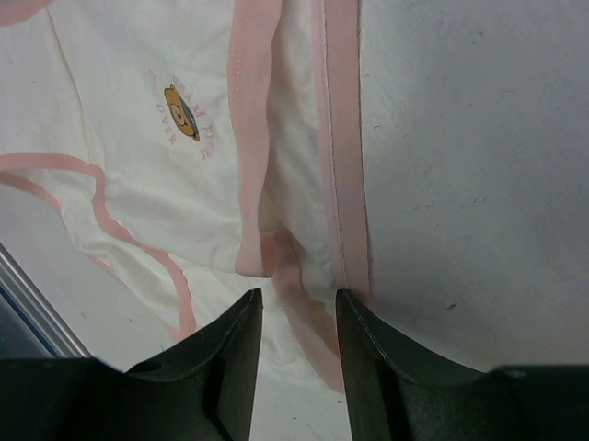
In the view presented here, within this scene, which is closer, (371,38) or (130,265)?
(371,38)

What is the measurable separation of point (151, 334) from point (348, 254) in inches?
7.22

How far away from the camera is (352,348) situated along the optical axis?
0.108 meters

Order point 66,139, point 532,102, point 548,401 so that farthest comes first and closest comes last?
point 66,139
point 532,102
point 548,401

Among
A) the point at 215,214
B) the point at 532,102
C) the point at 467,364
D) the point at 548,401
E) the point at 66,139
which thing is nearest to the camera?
the point at 548,401

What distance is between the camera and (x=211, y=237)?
16.3 centimetres

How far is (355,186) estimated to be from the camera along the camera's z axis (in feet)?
0.415

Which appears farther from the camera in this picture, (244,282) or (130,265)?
(130,265)

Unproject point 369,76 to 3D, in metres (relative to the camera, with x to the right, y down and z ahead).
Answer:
(0.020, -0.045, 0.108)

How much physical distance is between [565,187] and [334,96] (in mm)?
71

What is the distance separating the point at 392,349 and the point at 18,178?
0.274 meters

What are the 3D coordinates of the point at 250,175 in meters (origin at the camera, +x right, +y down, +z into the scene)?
(-0.020, -0.020, 0.141)

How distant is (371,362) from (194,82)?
0.114m

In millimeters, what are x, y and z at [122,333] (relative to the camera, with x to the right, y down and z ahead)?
(-140, 83, 280)

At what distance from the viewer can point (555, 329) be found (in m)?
0.115

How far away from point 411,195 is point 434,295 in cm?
3.9

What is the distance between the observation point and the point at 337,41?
0.108 m

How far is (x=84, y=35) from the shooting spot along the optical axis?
156mm

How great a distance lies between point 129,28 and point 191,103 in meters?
0.040

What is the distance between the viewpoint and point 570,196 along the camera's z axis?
3.81 inches

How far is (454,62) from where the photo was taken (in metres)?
0.096

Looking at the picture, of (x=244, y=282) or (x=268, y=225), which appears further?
(x=244, y=282)

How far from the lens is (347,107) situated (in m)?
0.116
